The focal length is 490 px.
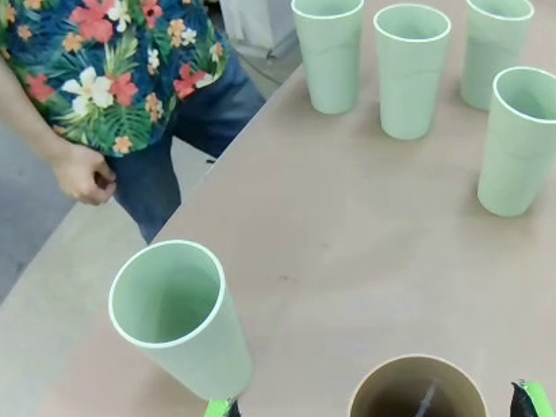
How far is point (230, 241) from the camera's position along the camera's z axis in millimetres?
562

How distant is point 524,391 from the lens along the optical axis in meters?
0.113

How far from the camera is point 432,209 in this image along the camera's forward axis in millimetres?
552

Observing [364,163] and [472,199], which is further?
[364,163]

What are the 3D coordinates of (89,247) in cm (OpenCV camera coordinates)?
(-73.1, 13.7, 180.7)

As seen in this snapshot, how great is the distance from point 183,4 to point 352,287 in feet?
1.779

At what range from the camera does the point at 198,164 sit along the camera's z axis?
1.961m

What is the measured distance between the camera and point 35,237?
1891 millimetres

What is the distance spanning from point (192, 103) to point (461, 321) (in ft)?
2.176

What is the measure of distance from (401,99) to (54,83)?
0.493 metres

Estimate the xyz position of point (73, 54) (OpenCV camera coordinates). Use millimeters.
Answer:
(-300, -227, 655)

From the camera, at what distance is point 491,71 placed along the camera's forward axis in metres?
0.591

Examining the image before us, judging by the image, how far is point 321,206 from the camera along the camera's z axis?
1.891 ft

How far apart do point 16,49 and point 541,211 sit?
735 millimetres

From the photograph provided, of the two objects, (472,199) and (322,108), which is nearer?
(472,199)

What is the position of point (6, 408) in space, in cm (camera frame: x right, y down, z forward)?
(-95.9, 65.5, 141.9)

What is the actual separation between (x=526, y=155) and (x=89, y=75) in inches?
23.62

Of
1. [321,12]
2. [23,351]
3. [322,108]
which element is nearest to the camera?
[321,12]

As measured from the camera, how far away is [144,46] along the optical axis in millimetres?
732

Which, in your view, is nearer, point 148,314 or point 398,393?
point 398,393

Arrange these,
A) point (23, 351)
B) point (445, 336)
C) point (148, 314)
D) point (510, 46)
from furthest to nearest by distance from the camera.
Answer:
1. point (23, 351)
2. point (510, 46)
3. point (445, 336)
4. point (148, 314)

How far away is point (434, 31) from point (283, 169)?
25.6cm

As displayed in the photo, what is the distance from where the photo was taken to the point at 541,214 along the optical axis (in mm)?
525
